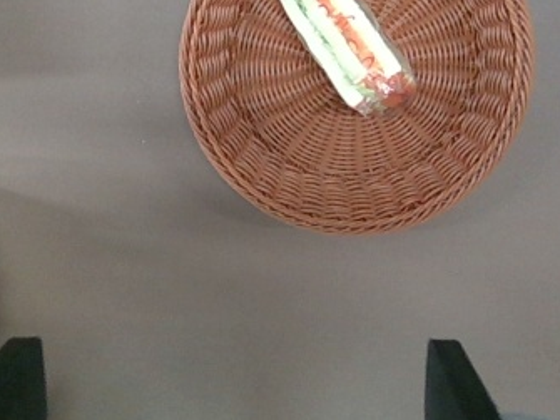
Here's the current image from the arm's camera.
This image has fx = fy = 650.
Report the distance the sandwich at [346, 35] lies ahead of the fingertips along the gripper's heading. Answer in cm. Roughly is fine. 34 cm.
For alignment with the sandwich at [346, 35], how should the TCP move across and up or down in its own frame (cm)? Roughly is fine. Right: 6 cm / up: 8 cm.
